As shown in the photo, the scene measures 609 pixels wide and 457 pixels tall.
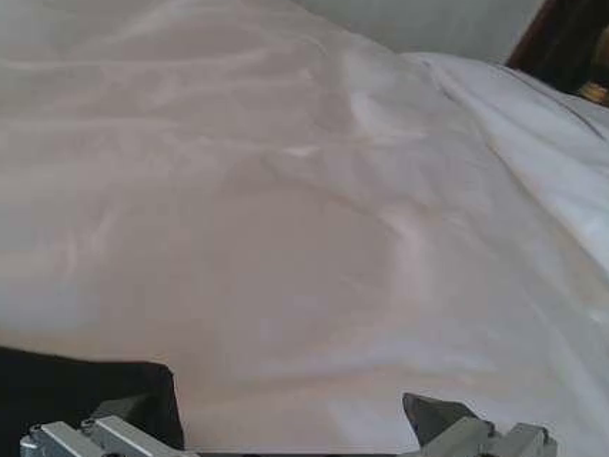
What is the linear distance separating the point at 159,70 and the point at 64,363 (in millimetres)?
365

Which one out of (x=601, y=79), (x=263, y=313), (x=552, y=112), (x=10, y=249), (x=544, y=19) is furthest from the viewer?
(x=544, y=19)

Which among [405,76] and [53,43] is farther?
[405,76]

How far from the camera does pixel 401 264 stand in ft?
1.33

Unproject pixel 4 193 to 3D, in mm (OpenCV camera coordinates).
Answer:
(-150, -18, 270)

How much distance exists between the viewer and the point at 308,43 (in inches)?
34.62

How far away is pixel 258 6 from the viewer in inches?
37.61

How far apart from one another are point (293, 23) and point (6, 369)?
865mm

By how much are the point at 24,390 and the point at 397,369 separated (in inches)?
7.63

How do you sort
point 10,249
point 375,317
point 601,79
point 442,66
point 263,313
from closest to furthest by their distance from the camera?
1. point 10,249
2. point 263,313
3. point 375,317
4. point 442,66
5. point 601,79

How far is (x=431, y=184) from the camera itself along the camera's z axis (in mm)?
549

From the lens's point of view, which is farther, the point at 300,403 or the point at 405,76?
the point at 405,76

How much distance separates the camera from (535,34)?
3.06 m

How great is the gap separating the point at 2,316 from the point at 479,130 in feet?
2.60

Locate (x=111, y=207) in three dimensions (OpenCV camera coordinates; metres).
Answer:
(-0.105, -0.011, 0.299)

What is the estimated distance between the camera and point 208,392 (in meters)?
0.24

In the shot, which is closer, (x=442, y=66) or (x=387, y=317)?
(x=387, y=317)

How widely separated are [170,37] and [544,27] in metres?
2.88

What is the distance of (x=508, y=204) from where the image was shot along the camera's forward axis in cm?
60.1

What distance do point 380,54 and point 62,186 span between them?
2.854 ft

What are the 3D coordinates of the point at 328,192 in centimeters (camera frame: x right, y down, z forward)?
(1.8, -2.7, 44.4)

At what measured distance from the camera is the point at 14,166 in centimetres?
29.1

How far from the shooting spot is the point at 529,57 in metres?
3.09
